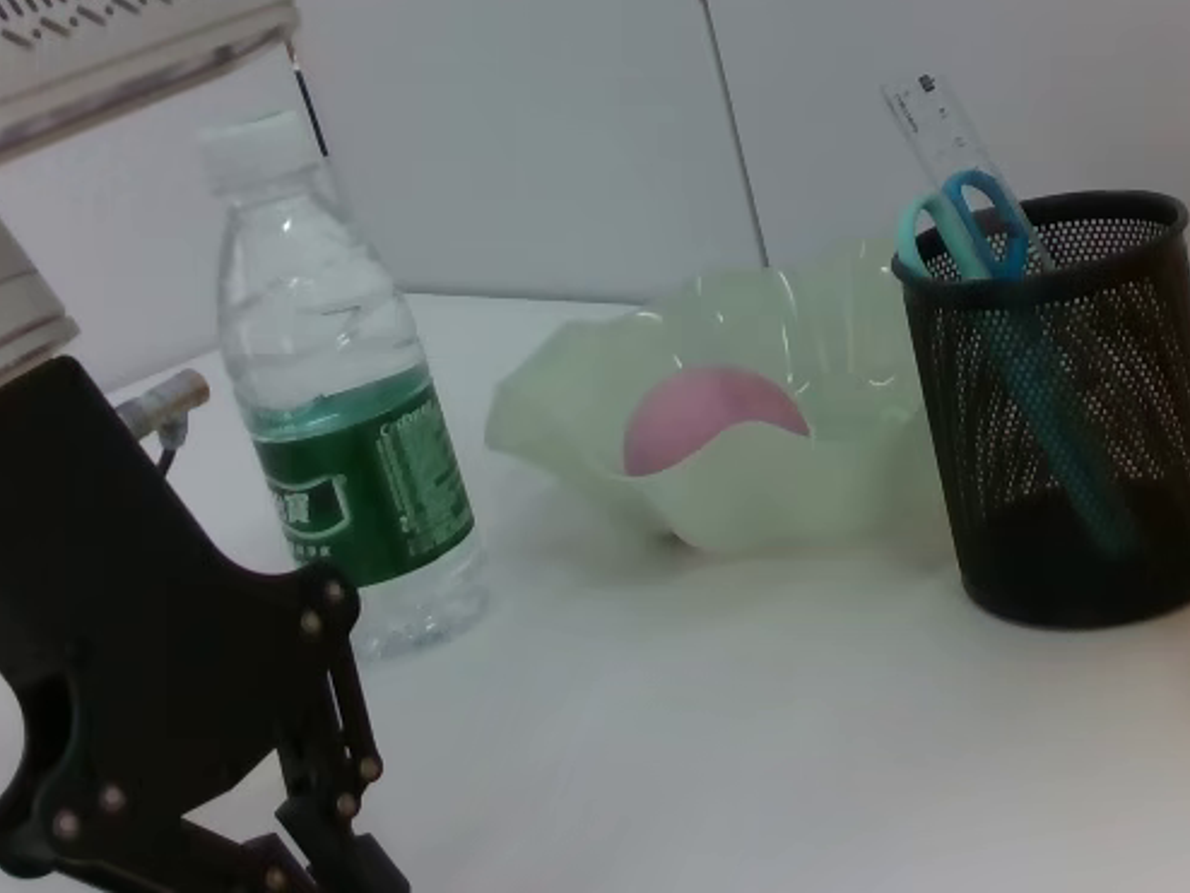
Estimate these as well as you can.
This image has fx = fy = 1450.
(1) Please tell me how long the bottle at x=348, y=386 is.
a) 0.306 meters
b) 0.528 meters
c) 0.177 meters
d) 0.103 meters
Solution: c
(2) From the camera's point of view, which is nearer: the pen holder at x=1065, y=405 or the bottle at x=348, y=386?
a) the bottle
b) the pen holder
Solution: b
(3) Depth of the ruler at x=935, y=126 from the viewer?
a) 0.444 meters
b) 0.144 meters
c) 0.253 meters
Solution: a
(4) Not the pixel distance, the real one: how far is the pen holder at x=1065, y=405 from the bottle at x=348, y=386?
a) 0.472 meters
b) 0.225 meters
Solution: b
